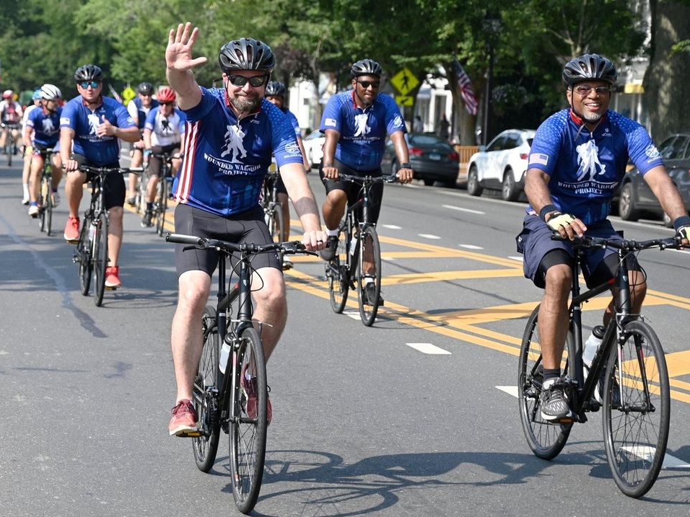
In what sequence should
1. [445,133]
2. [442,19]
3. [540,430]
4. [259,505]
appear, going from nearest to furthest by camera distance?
[259,505], [540,430], [442,19], [445,133]

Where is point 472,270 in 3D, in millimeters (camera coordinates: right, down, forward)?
(1302, 126, 14317)

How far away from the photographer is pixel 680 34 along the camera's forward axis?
2914cm

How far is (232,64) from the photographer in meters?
5.70

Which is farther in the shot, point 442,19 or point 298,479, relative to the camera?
point 442,19

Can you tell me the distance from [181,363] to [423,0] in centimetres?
3379

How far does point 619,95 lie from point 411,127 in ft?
24.3

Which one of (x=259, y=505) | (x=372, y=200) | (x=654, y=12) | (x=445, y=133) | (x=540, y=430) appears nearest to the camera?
(x=259, y=505)

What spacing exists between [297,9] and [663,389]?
153 ft

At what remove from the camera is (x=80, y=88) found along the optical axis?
38.5 feet

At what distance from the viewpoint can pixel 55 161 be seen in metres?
15.5

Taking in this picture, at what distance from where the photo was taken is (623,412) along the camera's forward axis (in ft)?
18.8

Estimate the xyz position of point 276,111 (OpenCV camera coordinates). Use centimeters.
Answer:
(-30, -63, 599)

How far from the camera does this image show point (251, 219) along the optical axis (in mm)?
6009

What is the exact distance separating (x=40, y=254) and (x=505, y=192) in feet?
55.1

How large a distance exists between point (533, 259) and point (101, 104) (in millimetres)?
6440

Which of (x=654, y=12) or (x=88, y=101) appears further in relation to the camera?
(x=654, y=12)

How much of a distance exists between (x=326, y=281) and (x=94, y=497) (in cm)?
778

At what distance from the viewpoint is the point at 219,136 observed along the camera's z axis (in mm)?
5865

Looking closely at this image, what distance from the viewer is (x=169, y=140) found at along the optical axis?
1790 cm

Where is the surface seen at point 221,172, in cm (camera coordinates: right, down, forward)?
(-53, -37, 592)

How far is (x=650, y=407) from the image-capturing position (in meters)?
5.54

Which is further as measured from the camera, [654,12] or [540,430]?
[654,12]
